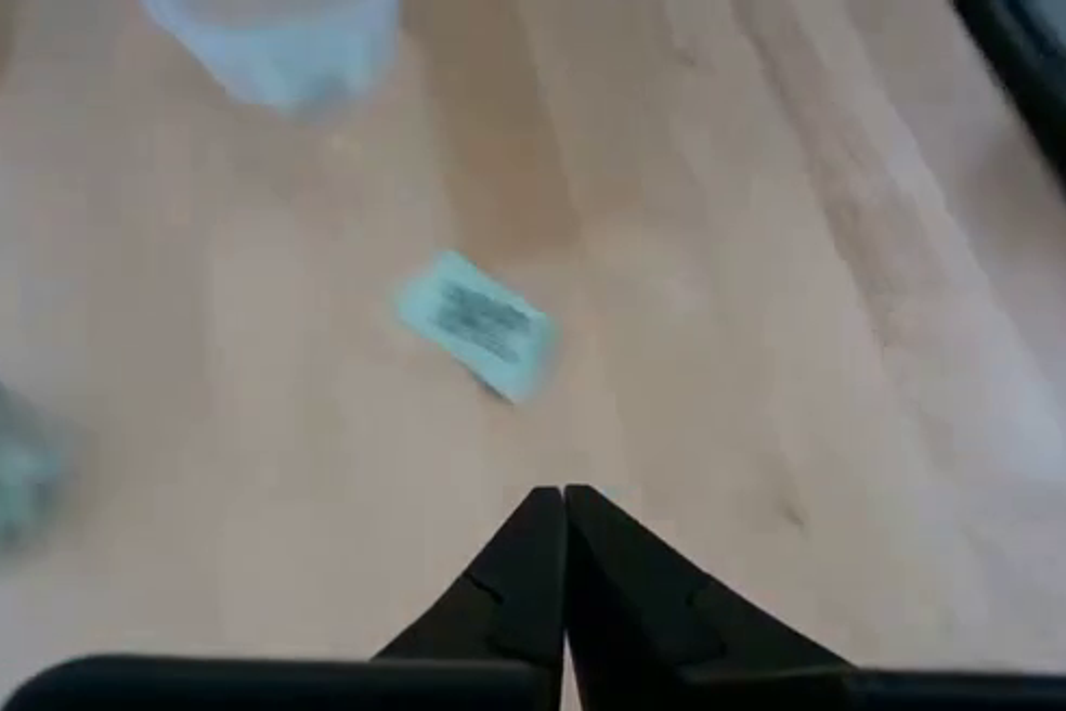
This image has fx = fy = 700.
(1) What would a ruler say the pale green packet is, lengthwise? Use cm.
Solution: Approximately 6.1 centimeters
